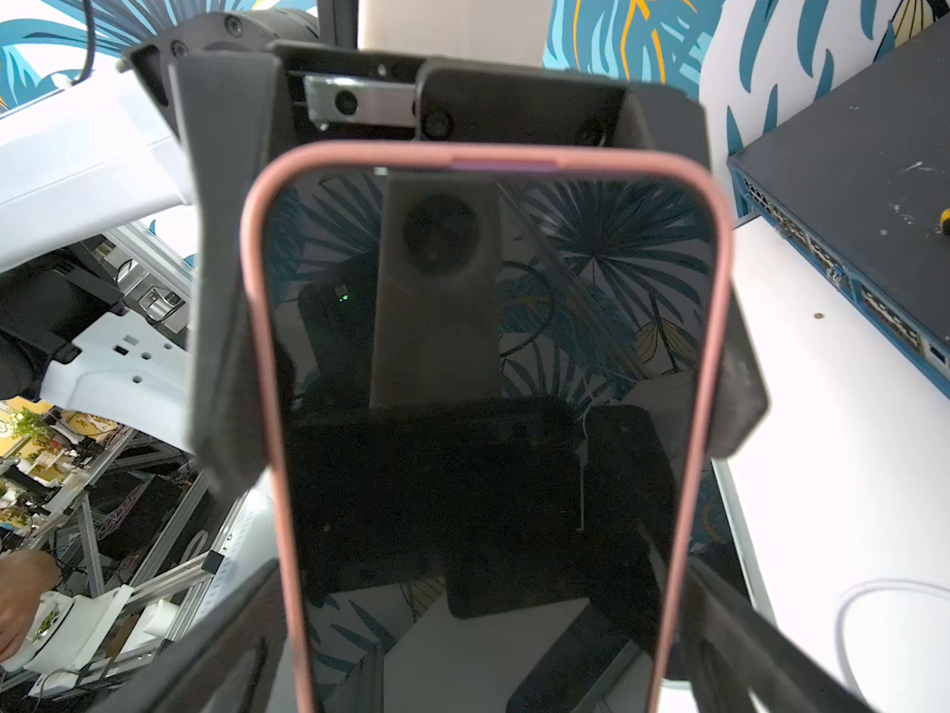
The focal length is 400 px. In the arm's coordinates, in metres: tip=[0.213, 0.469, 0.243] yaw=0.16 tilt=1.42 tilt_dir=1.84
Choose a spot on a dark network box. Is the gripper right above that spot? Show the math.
Dark network box: pixel (906, 185)
Where the gripper would land: below the image
Offset right in the image ≈ 0.272 m
Offset up in the image ≈ 0.270 m
Image right, in the arm's axes = (cos(yaw), sin(yaw)) = (cos(0.16), sin(0.16)) = (0.987, 0.159)
Image up, in the arm's axes = (-sin(yaw), cos(yaw)) = (-0.159, 0.987)
Move = offset right × image right + offset up × image up = 0.272 × (0.987, 0.159) + 0.270 × (-0.159, 0.987) = (0.226, 0.310) m
Target = tip + move = (0.213, 0.469) + (0.226, 0.310) = (0.439, 0.779) m
Distance to move = √(0.226² + 0.310²) = 0.384 m
Lined up (within 0.02 m)? 0.384 ≥ 0.02, so no
